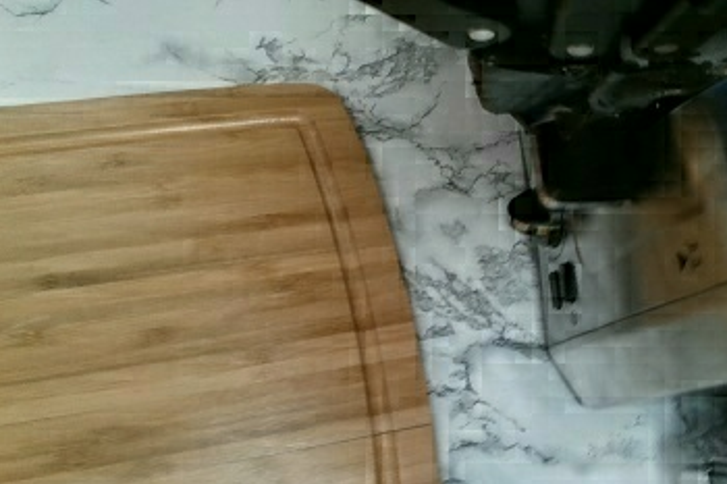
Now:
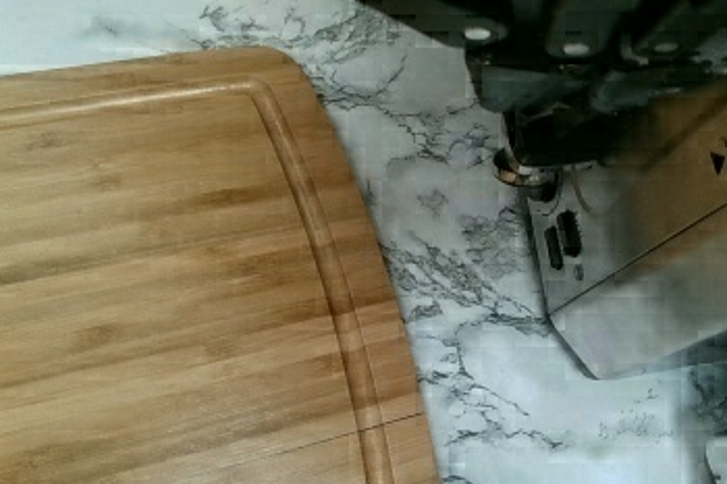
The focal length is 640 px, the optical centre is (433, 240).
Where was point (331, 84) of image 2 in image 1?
[370, 116]
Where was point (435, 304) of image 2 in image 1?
[448, 325]
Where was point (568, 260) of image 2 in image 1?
[565, 305]
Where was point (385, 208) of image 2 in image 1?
[410, 235]
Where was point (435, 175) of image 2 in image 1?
[457, 206]
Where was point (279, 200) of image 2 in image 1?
[316, 226]
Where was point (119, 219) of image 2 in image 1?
[178, 234]
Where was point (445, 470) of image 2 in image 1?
[446, 473]
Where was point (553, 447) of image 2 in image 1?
[545, 461]
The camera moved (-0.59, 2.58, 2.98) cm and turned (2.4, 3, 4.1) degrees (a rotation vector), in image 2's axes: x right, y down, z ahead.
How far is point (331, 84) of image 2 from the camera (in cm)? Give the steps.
In image 1: (370, 116)
Lens distortion: small
Corrected for the turn = (370, 116) rotated by (-2.4, -3, -4.1) degrees = (329, 149)
Disparity in y = 149 - 84 = 65 px
Pixels from centre = 149 - 240 = -91 px
Depth = (focal length · move down - pixels from centre · move ahead) / disparity = (640 · 2.58 - (-91) · 2.98) / 65 = (1651.2 - (-271.18)) / 65 = 1922.38 / 65 = 29.6 cm
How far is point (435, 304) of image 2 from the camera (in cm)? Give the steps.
In image 1: (448, 325)
Lens distortion: small
Corrected for the turn = (448, 325) rotated by (-2.4, -3, -4.1) degrees = (422, 352)
Disparity in y = 352 - 304 = 48 px
Pixels from centre = 352 - 240 = 112 px
Depth = (focal length · move down - pixels from centre · move ahead) / disparity = (640 · 2.58 - 112 · 2.98) / 48 = (1651.2 - 333.76) / 48 = 1317.44 / 48 = 27.4 cm
